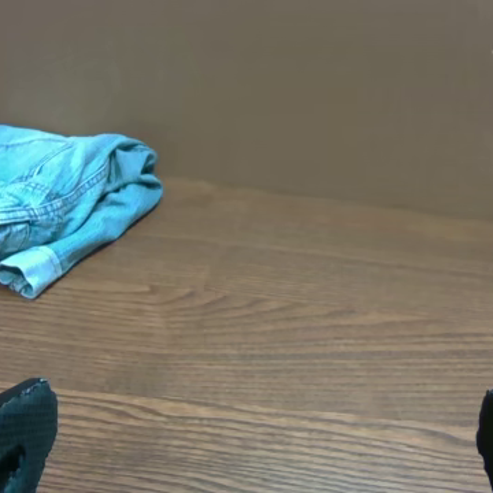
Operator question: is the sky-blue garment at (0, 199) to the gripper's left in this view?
yes
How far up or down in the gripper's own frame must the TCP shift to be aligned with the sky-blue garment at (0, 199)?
Shift 0.048 m down.
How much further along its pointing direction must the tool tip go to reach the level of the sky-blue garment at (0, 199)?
It's 0.262 m.
